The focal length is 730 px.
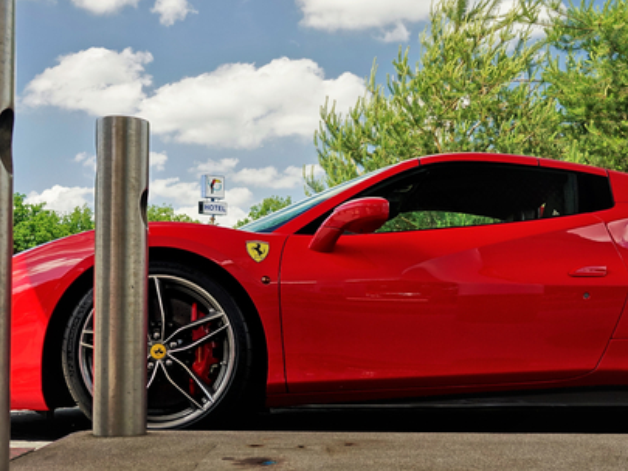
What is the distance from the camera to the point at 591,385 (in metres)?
3.31

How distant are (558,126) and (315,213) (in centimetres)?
1820

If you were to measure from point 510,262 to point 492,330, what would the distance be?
0.34 meters

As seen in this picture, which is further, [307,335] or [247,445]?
[307,335]

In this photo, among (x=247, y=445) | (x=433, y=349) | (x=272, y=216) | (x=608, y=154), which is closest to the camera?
(x=247, y=445)

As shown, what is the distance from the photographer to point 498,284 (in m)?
3.33

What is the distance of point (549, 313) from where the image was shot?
3.31 m

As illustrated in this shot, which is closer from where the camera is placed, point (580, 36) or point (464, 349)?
point (464, 349)

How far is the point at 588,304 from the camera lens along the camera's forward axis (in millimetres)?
3323

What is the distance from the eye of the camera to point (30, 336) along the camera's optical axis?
10.7 feet

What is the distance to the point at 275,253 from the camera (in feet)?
11.3

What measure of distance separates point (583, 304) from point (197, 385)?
5.88ft

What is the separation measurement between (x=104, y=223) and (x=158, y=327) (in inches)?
34.2

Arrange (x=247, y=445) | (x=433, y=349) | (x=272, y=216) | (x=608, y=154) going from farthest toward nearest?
1. (x=608, y=154)
2. (x=272, y=216)
3. (x=433, y=349)
4. (x=247, y=445)

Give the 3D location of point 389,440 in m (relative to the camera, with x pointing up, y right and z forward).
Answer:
(-0.75, 0.28, 2.61)

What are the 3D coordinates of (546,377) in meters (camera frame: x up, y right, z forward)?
(-0.65, 1.06, 3.29)

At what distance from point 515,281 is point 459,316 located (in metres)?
0.31

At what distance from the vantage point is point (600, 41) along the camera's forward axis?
17.0 meters

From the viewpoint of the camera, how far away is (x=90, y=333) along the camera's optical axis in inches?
127

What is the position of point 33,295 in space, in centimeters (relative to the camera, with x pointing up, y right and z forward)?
(-27, -128, 330)

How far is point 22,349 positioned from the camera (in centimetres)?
326

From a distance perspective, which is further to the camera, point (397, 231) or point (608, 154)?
point (608, 154)

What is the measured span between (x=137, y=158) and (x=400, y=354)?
1462mm
